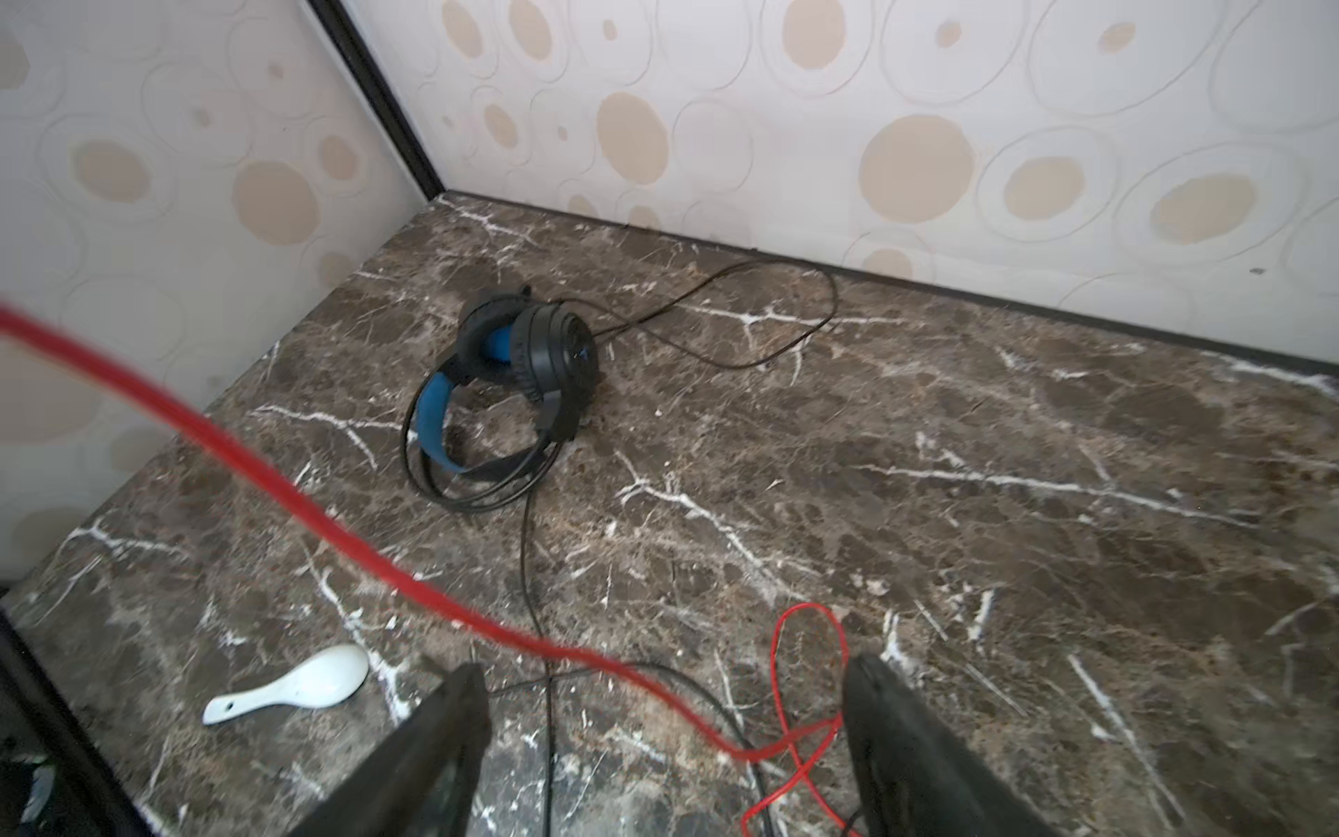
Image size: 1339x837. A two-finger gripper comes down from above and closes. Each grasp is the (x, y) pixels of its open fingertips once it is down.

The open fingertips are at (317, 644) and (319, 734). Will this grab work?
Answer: Yes

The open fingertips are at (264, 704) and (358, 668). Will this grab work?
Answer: No

